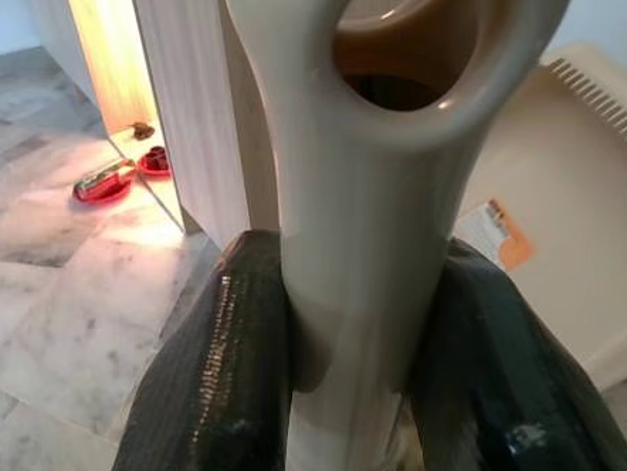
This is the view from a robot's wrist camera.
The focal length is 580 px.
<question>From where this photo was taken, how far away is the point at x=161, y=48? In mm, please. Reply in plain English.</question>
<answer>The point at x=161, y=48 lies at roughly 1033 millimeters from the camera.</answer>
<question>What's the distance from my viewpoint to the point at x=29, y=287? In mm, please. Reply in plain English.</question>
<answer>Relative to the camera, the point at x=29, y=287 sits at a depth of 1281 millimeters.</answer>
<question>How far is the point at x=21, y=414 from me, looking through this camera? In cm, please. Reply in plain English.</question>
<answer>Measured from the camera, the point at x=21, y=414 is 100.9 centimeters away.</answer>
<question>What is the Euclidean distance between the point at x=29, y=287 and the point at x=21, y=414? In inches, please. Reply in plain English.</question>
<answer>The estimated distance from the point at x=21, y=414 to the point at x=29, y=287 is 14.1 inches.</answer>
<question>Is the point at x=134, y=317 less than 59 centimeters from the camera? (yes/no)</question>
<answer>No</answer>
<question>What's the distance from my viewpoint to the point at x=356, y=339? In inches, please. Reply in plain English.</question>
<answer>The distance from the camera to the point at x=356, y=339 is 3.0 inches.</answer>
